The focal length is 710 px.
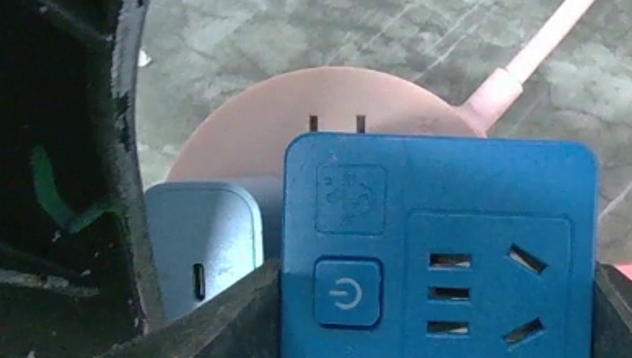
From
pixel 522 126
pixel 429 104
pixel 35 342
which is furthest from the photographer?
pixel 522 126

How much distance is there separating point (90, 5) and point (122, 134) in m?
0.021

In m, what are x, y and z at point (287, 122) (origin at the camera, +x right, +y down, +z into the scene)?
(-0.007, -0.015, 0.197)

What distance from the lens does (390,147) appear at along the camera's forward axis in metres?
0.131

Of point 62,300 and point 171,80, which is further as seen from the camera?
point 171,80

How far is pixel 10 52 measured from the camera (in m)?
0.104

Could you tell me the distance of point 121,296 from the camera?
13.8 centimetres

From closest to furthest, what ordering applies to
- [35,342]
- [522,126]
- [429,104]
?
[35,342] < [429,104] < [522,126]

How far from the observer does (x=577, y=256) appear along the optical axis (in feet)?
0.406

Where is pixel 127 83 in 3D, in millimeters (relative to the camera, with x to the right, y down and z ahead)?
(-26, -13, 108)

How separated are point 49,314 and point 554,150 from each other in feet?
0.304

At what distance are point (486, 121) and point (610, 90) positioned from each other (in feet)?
0.150

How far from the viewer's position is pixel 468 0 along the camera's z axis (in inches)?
9.11

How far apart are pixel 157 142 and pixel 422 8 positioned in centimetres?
9.4

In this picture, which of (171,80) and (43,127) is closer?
(43,127)

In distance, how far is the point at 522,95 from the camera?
22.7 cm

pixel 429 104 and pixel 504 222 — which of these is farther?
pixel 429 104

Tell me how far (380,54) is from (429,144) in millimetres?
108

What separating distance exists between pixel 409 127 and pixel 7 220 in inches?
3.97

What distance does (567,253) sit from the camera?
0.124 meters

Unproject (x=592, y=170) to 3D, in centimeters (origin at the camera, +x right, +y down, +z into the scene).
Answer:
(5.1, -0.2, 12.3)

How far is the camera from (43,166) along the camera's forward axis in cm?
11.8

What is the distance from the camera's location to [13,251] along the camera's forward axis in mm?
122
